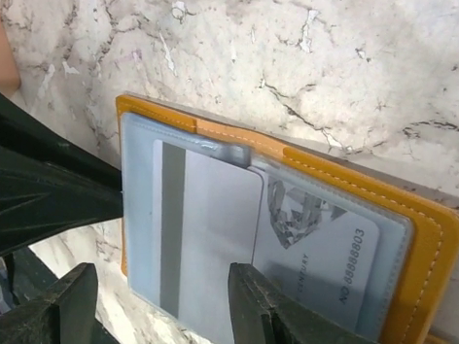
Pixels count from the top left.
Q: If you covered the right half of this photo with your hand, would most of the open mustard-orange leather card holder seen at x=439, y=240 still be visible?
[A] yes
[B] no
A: [B]
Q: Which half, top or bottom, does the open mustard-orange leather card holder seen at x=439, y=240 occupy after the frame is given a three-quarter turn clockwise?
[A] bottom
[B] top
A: [B]
